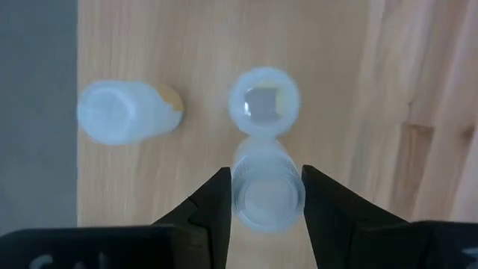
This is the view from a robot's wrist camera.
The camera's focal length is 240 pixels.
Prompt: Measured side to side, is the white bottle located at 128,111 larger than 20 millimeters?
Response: yes

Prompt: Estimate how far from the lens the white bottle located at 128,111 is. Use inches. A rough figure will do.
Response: 5 inches

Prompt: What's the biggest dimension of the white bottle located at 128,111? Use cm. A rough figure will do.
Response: 6 centimeters

